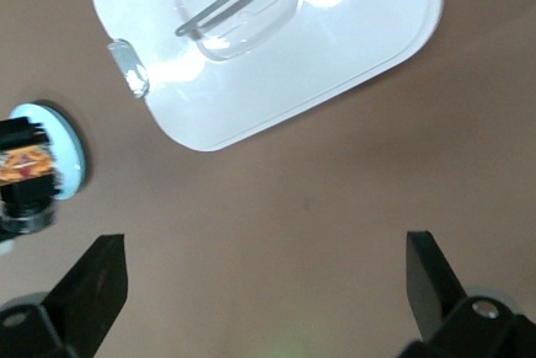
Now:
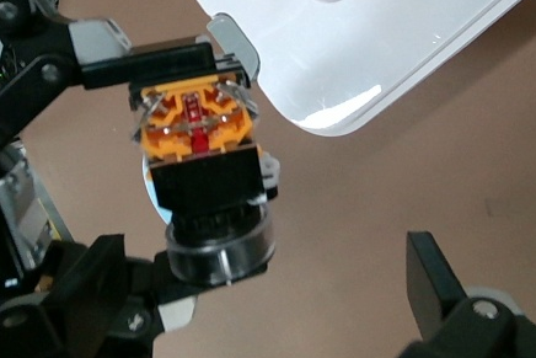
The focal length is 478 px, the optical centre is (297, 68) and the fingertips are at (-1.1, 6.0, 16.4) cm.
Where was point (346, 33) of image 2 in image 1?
[221, 84]
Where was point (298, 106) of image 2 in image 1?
[175, 125]
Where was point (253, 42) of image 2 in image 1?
[147, 69]
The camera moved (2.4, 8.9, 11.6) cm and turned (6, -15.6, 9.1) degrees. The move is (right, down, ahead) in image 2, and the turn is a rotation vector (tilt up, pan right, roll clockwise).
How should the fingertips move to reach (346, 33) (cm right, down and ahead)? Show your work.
Match in image 1: (221, 84)
Lens distortion: small
With the camera's turn undone = (221, 84) rotated by (-6, 15.6, -9.1) degrees = (359, 136)
Disparity in y = 136 - 33 = 103 px
Pixels from centre = 136 - 68 = 68 px
Depth = (focal length * move down - pixels from centre * move ahead) / disparity = (478 * 8.9 - 68 * 11.6) / 103 = (4254.2 - 788.8) / 103 = 3465.4 / 103 = 33.6 cm
Right of the camera = (x - centre x) * depth / focal length = (346 - 297) * 33.6 / 478 = 3.4 cm
Down from the camera = (y - centre y) * depth / focal length = (33 - 68) * 33.6 / 478 = -2.5 cm
Offset = (right, down, depth) - fingertips = (3.4, -2.5, 33.6) - (-1.1, 6.0, 16.4) = (4.5, -8.5, 17.2) cm
Would closing now pinch that exact spot? no
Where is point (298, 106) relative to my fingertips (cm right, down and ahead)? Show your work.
Match in image 1: (175, 125)
Lens distortion: small
With the camera's turn undone = (175, 125) rotated by (-6, 15.6, -9.1) degrees = (321, 183)
Disparity in y = 183 - 106 = 77 px
Pixels from centre = 183 - 68 = 115 px
Depth = (focal length * move down - pixels from centre * move ahead) / disparity = (478 * 8.9 - 115 * 11.6) / 77 = (4254.2 - 1334) / 77 = 2920.2 / 77 = 37.9 cm
Right of the camera = (x - centre x) * depth / focal length = (298 - 297) * 37.9 / 478 = 0.1 cm
Down from the camera = (y - centre y) * depth / focal length = (106 - 68) * 37.9 / 478 = 3.0 cm
Offset = (right, down, depth) - fingertips = (0.1, 3.0, 37.9) - (-1.1, 6.0, 16.4) = (1.2, -3.0, 21.5) cm
Would closing now pinch that exact spot? no
